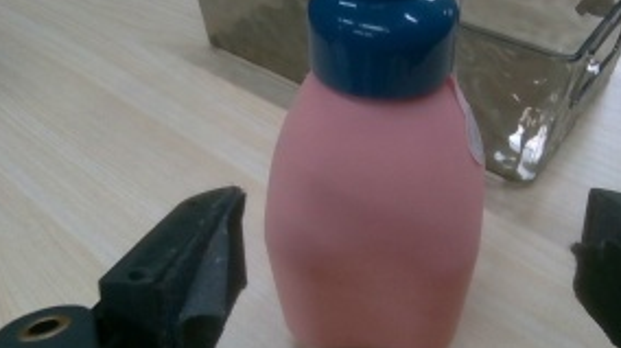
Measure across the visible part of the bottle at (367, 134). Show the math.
Actual size: about 5.7 cm
Opposite edges: (282, 125), (482, 148)
Size in pixels = sqrt((482 - 282)^2 + (148 - 125)^2) = 201 px
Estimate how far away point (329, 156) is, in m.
0.123
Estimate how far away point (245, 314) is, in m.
0.200
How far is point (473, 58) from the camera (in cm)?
21.8
